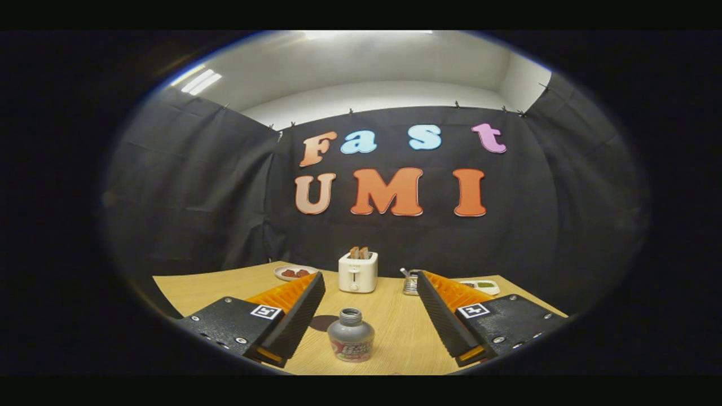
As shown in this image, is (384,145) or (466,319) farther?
(384,145)

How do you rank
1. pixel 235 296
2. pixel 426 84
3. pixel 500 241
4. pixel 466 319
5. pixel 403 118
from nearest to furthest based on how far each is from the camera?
pixel 466 319 < pixel 235 296 < pixel 500 241 < pixel 403 118 < pixel 426 84

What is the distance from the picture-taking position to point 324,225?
3.523 ft

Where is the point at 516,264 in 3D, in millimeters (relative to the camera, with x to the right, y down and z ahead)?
(819, 335, 711)

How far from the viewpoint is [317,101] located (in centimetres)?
154.7

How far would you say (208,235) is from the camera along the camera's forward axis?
75.4cm

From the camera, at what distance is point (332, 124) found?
1.14 meters

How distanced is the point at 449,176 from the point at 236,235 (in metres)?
1.31

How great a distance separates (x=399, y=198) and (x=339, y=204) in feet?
1.12

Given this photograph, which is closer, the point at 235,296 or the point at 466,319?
the point at 466,319

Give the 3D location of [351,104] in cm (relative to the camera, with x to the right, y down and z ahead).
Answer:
(-13.7, -112.9, 144.5)

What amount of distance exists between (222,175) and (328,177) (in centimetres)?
69.2

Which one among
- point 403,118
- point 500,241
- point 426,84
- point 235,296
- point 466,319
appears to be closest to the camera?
point 466,319

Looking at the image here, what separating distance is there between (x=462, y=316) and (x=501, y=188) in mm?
996

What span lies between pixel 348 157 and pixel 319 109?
38.40 inches

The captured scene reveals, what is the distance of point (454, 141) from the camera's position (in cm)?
88.3

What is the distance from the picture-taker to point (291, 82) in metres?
1.52

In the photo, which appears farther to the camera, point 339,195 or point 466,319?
point 339,195

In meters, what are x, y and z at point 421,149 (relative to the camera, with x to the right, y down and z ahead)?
(0.300, -0.388, 0.934)

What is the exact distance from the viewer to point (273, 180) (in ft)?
3.96

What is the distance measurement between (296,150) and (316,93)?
1.03 metres

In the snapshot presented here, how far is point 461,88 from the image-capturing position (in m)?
1.27

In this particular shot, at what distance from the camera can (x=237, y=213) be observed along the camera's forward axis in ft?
3.19
